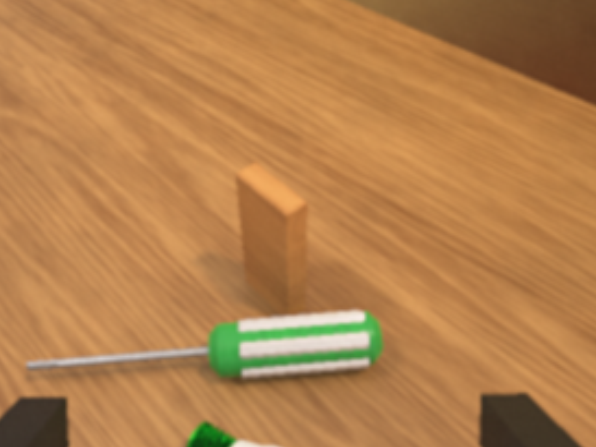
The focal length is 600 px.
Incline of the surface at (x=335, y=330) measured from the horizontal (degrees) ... 8
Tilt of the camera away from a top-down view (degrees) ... 44
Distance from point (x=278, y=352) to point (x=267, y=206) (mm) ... 45
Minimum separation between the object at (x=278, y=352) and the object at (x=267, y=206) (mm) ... 5
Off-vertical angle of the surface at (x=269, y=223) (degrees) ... 0
